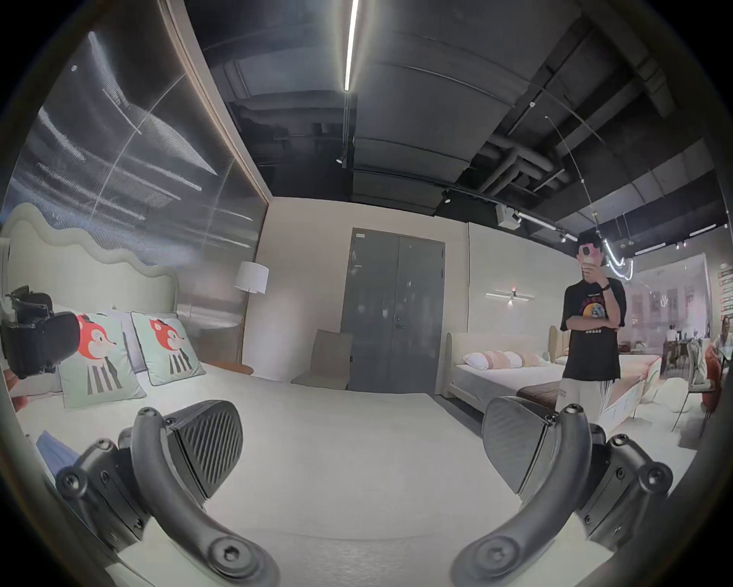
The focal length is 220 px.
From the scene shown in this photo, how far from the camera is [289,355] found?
2.748 metres

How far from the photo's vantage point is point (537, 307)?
320.1 centimetres

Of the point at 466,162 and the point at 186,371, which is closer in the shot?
the point at 186,371

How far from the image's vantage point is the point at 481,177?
3072mm

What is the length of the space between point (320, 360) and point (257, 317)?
1.392m

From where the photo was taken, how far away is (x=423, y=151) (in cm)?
195.2

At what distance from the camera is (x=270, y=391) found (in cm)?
104.2

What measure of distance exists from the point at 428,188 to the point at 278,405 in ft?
9.428

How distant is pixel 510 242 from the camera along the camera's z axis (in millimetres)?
3326

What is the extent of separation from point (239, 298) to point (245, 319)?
397 mm

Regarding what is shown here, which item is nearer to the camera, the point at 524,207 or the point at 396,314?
the point at 396,314

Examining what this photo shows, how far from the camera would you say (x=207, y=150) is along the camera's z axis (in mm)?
1328

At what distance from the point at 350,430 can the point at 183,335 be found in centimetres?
111.1

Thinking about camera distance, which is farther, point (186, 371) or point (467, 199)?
point (467, 199)

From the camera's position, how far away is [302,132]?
2.700 metres

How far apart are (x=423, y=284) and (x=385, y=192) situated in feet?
4.704

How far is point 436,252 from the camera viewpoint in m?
3.162

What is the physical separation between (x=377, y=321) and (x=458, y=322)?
4.037ft

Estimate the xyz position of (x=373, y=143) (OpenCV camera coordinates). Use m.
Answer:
(0.073, -1.592, 1.940)

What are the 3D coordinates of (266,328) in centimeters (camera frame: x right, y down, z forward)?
(-138.0, 45.9, 276.1)

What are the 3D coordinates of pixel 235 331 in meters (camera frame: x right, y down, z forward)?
(-1.677, 0.471, 2.433)

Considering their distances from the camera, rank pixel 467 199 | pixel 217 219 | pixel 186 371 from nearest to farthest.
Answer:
pixel 186 371 → pixel 217 219 → pixel 467 199

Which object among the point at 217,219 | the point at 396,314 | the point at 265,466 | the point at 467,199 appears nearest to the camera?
the point at 265,466
